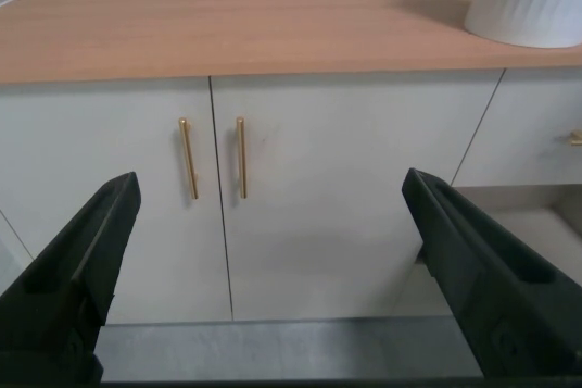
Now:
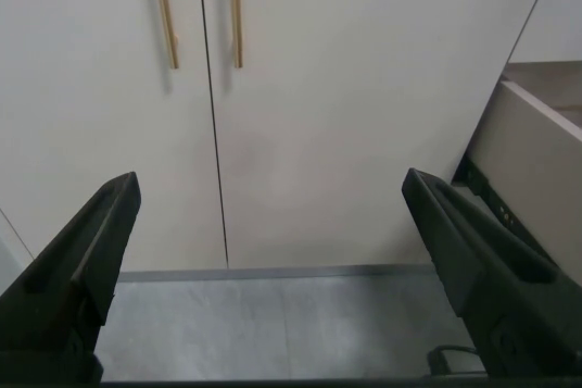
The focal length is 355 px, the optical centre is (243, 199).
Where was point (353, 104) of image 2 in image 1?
[333, 214]
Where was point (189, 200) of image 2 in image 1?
[202, 274]
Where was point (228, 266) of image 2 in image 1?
[233, 317]
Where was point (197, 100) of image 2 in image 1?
[210, 212]
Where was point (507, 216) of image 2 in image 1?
hidden
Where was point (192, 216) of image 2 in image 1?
[204, 285]
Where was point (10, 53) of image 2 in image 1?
[68, 184]
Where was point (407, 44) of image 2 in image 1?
[373, 177]
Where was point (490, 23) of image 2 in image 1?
[436, 165]
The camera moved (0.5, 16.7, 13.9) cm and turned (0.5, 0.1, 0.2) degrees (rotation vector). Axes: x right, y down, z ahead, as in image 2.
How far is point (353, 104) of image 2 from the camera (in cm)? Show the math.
In image 1: (333, 214)
Lens distortion: small
Without the rotation = (333, 214) rotated by (-0.5, -0.1, -0.2) degrees = (332, 217)
Disparity in y = 217 - 104 = 113 px
Pixels from centre = 217 - 199 = 18 px
Depth = (focal length * move down - pixels from centre * move ahead) / disparity = (355 * 16.7 - 18 * 13.9) / 113 = (5928.5 - 250.2) / 113 = 5678.3 / 113 = 50.3 cm
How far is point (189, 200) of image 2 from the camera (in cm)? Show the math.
In image 1: (202, 274)
Lens distortion: small
Without the rotation = (202, 274) rotated by (-0.5, -0.1, -0.2) degrees = (202, 277)
Disparity in y = 277 - 200 = 77 px
Pixels from centre = 277 - 199 = 78 px
Depth = (focal length * move down - pixels from centre * move ahead) / disparity = (355 * 16.7 - 78 * 13.9) / 77 = (5928.5 - 1084.2) / 77 = 4844.3 / 77 = 62.9 cm
